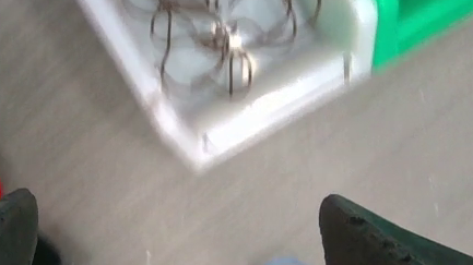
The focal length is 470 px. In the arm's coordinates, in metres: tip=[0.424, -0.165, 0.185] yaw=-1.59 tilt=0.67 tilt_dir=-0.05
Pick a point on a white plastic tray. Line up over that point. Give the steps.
White plastic tray: pixel (209, 124)
Spot straight below the gripper: (175, 138)
Offset right in the picture ≈ 0.020 m
Offset up in the picture ≈ 0.001 m
Picture right, in the arm's axes = (cos(yaw), sin(yaw)) = (cos(-1.59), sin(-1.59)) = (-0.019, -1.000)
Picture up, in the arm's axes = (-sin(yaw), cos(yaw)) = (1.000, -0.019)
Move = offset right × picture right + offset up × picture up = 0.020 × (-0.019, -1.000) + 0.001 × (1.000, -0.019) = (0.001, -0.020) m
New position = tip + move = (0.424, -0.165) + (0.001, -0.020) = (0.425, -0.185) m
Length of the move = √(0.001² + (-0.020)²) = 0.02002 m
Already lined up (within 0.02 m)? 0.02002 ≥ 0.02, so no
